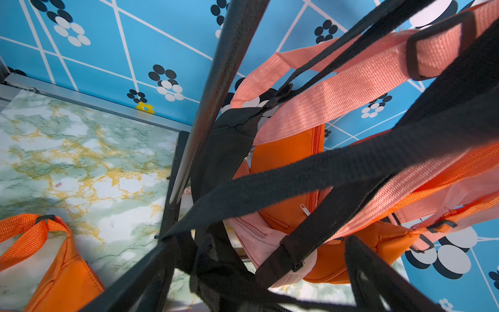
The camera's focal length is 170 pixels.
* **the orange bag at (70, 286) offset from fingertips:** 24 centimetres to the left, 16 centimetres down, 6 centimetres forward
